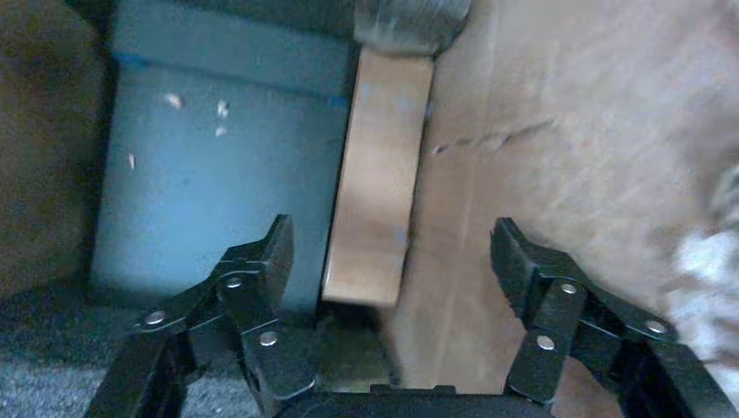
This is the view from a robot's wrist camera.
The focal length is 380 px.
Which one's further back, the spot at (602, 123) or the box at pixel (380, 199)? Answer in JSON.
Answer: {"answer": "box at pixel (380, 199)"}
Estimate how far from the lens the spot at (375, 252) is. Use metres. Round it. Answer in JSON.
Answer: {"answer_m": 0.26}
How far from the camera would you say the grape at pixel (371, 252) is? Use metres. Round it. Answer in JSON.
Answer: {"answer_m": null}
